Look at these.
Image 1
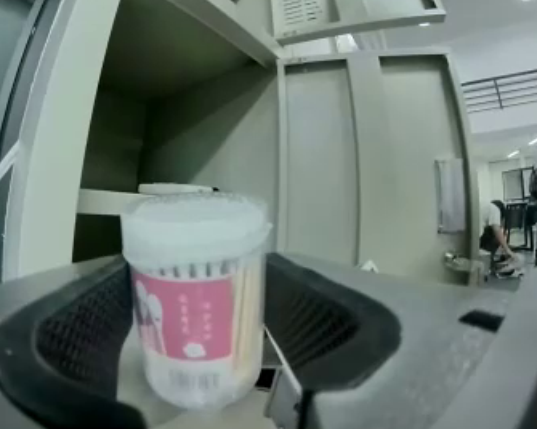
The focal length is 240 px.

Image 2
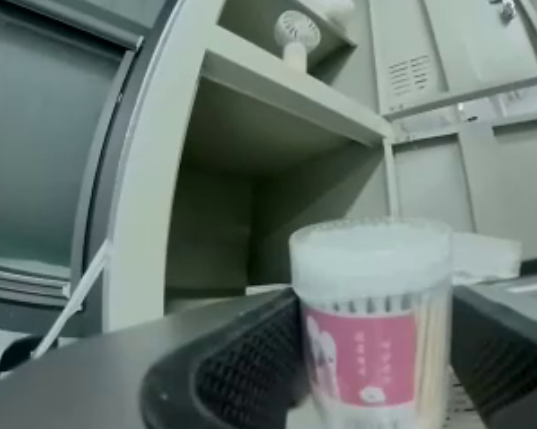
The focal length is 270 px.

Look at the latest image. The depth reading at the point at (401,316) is seven centimetres.
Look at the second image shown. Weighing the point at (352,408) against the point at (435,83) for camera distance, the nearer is the point at (352,408).
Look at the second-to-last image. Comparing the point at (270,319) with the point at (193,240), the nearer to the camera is the point at (193,240).
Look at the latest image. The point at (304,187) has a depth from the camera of fifty-one centimetres.
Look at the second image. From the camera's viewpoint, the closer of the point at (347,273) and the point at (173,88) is the point at (347,273).
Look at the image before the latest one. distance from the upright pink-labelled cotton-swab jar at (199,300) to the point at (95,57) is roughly fifteen centimetres
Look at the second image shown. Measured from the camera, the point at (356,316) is seven centimetres away.
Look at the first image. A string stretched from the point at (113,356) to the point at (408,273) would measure thirty-two centimetres.
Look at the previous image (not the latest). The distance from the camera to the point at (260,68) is thirty-five centimetres.
